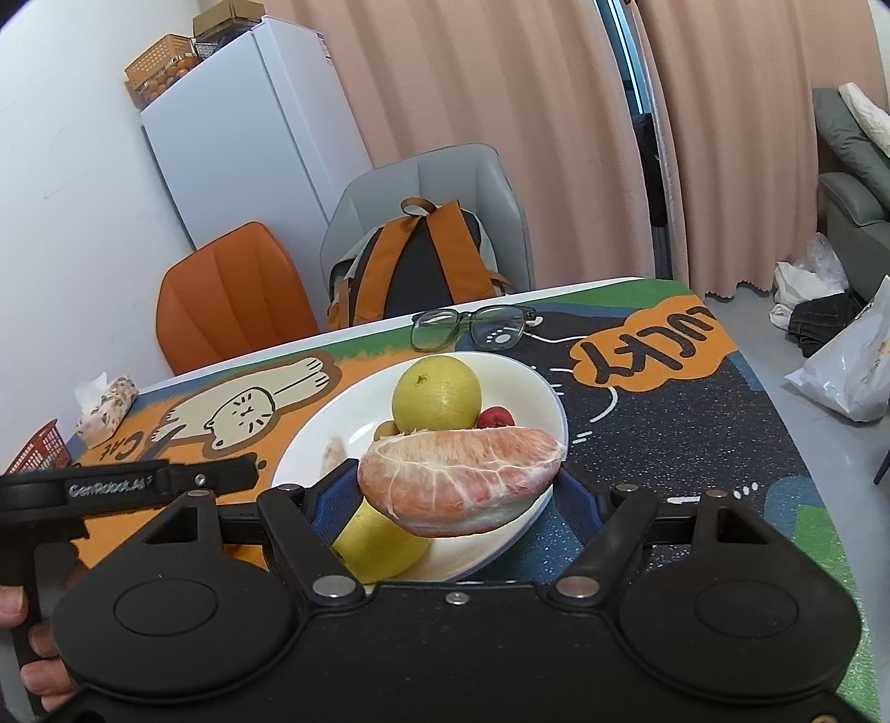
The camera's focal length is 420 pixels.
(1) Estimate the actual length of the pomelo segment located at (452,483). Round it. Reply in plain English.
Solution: 2 in end to end.
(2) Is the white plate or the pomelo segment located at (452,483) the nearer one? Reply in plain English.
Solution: The pomelo segment, it seems.
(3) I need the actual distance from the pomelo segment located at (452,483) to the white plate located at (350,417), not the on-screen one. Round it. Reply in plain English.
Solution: It comes to 9 in.
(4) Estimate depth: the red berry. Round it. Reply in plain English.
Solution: About 11 in.
